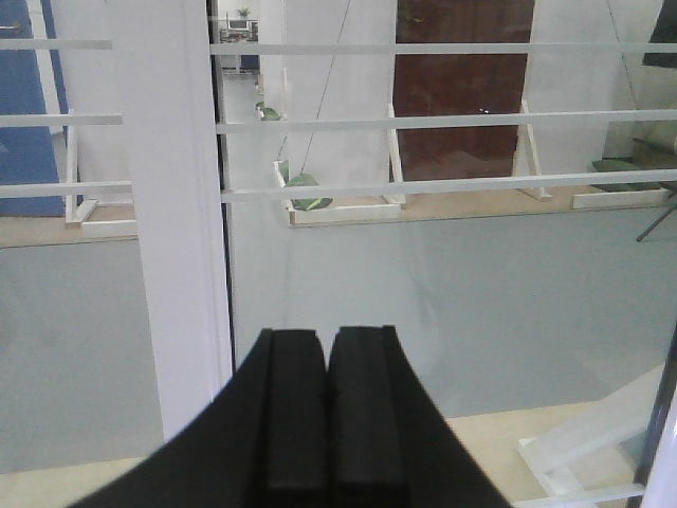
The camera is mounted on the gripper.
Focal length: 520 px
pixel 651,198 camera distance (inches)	23.0
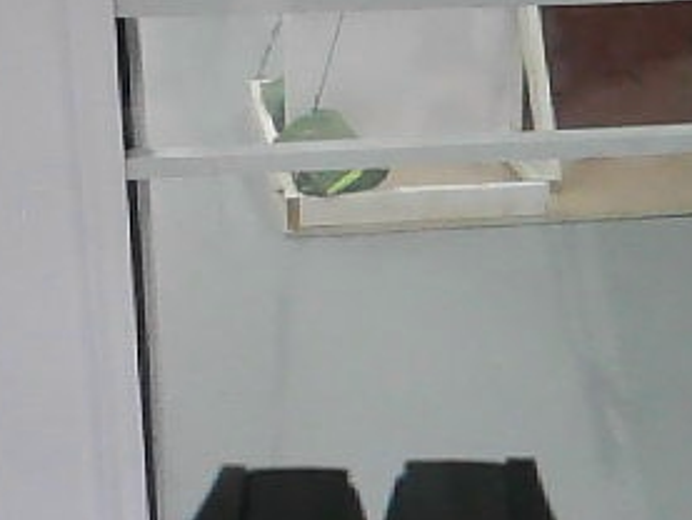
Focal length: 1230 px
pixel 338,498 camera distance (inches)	4.2
